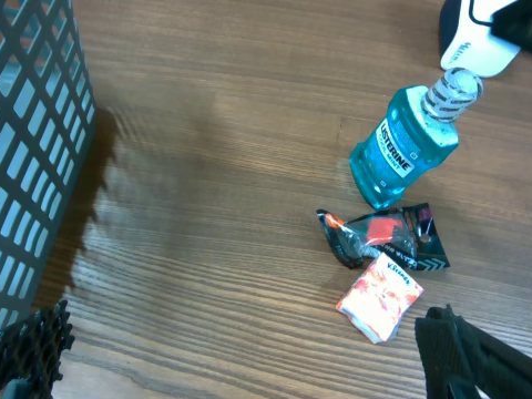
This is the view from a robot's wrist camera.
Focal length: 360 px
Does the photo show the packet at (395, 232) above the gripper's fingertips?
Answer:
yes
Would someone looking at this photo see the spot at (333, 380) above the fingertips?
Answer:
no
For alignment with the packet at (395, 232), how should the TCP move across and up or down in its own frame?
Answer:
16.2 centimetres to the right, 12.5 centimetres down
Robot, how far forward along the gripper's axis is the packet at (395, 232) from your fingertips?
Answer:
25.8 centimetres
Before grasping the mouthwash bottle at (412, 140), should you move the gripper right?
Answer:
yes
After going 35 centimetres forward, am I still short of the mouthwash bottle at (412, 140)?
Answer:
no
